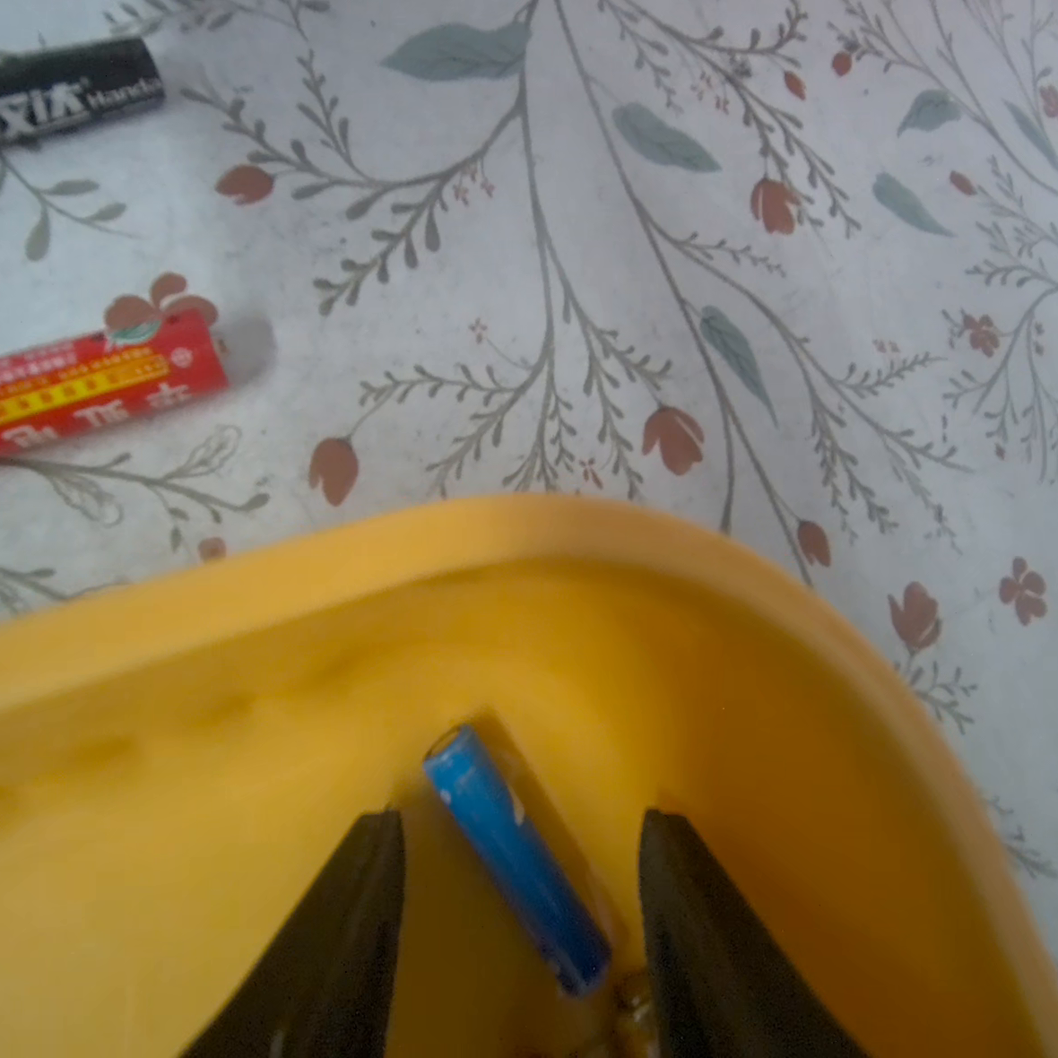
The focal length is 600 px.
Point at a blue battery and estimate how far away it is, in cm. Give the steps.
Location: (469, 783)
Opposite edges: (441, 739), (598, 984)
Apparent span = √((598 − 441)² + (984 − 739)²) = 291 px
Physical span ≈ 4.7 cm
Distance = focal length × physical span ÷ apparent span = 600 × 4.7 ÷ 291 = 9.7 cm
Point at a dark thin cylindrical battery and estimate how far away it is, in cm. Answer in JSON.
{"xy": [45, 91], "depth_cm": 10.6}
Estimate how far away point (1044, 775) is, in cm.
15.3
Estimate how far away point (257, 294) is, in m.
0.12
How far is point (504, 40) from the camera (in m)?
0.15
